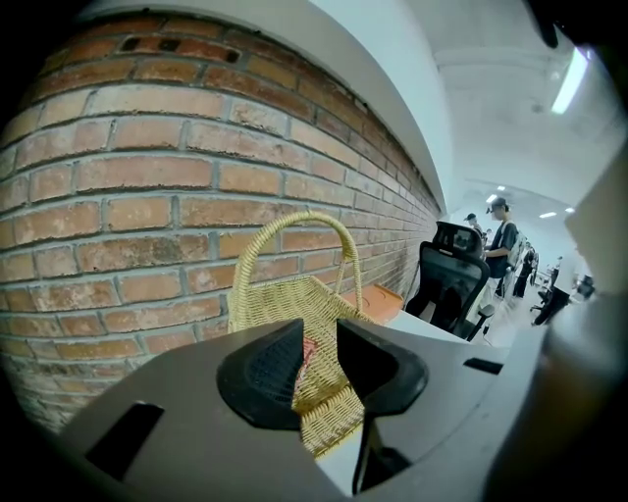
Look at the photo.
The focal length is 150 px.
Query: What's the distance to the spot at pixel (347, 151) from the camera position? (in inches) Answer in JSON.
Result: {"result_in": 14.2}
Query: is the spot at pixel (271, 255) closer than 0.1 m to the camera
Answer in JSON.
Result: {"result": false}
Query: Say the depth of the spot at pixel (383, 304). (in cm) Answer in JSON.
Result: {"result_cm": 47.2}
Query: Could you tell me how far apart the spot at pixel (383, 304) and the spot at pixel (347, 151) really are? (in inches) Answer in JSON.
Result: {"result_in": 19.6}
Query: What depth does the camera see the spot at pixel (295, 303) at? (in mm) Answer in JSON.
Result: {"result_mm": 245}
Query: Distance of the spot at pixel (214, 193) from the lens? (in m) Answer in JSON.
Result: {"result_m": 0.199}
